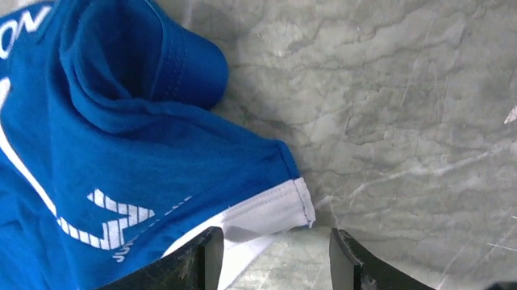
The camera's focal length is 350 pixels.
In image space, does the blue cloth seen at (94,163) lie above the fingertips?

yes

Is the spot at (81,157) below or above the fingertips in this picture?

above

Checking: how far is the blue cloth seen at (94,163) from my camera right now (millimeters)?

118 mm

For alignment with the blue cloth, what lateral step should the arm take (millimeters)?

60 mm to the left

